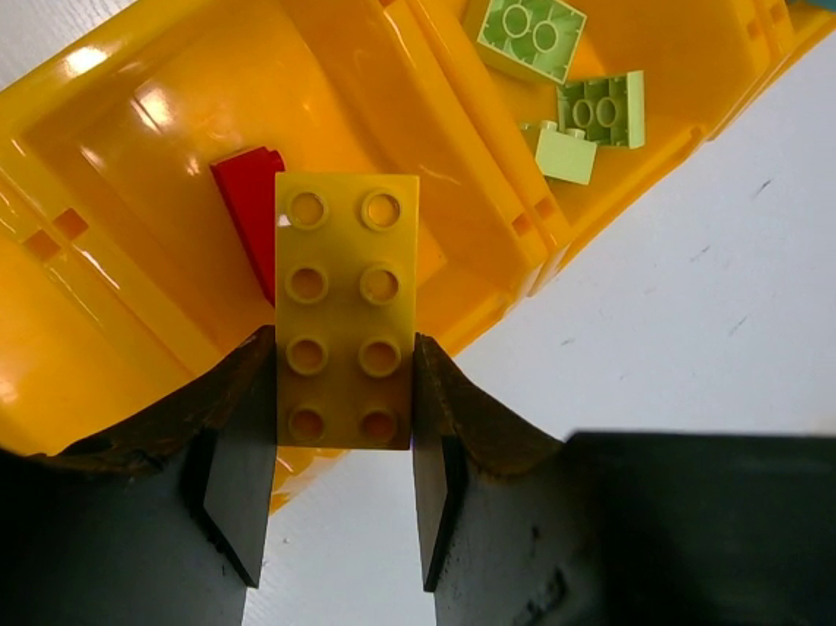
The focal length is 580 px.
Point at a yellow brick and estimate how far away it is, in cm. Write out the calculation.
Position in the image: (347, 227)
Edges: (340, 447), (347, 175)
Apparent size = sqrt((347 - 340)^2 + (447 - 175)^2) = 272 px
Actual size: about 6.2 cm
Depth = focal length * actual size / apparent size = 580 * 6.2 / 272 = 13.2 cm
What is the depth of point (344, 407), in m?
0.13
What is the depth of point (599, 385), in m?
0.34
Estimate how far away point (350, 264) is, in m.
0.13
